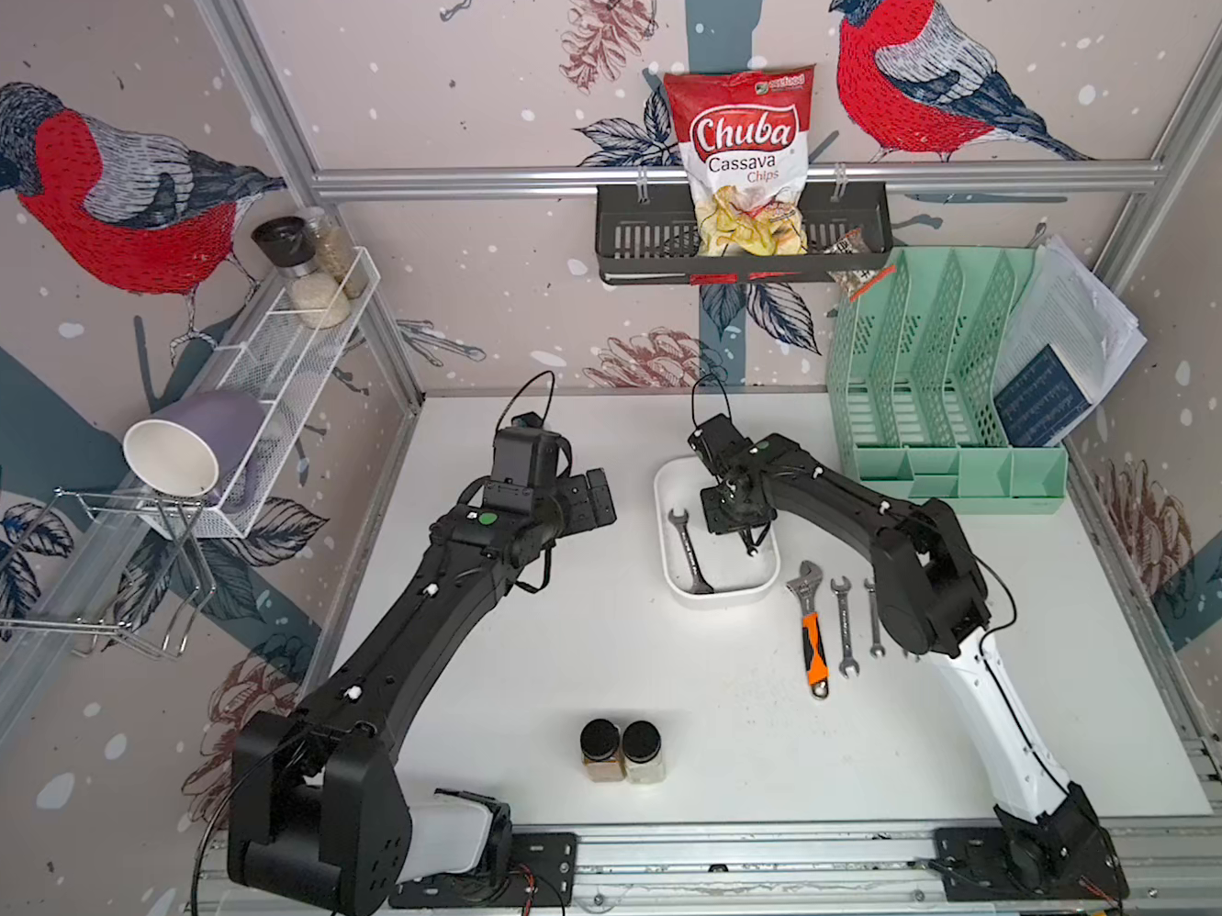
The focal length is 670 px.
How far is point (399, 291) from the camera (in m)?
1.119
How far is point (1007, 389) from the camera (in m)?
1.111
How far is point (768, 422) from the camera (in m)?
1.228
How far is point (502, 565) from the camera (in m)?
0.574
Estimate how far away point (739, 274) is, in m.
0.937
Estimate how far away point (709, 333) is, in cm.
120.9
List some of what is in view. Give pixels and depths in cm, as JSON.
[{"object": "orange handled adjustable wrench", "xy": [812, 632], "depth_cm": 92.3}, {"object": "brown spice jar black lid", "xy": [600, 739], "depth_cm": 75.0}, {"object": "white spice jar black lid", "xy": [643, 759], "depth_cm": 73.6}, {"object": "aluminium rail crossbar", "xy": [1045, 178], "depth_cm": 95.1}, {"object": "red Chuba chips bag", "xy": [747, 184], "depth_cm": 85.9}, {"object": "dark blue notebook", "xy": [1042, 398], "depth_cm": 104.2}]
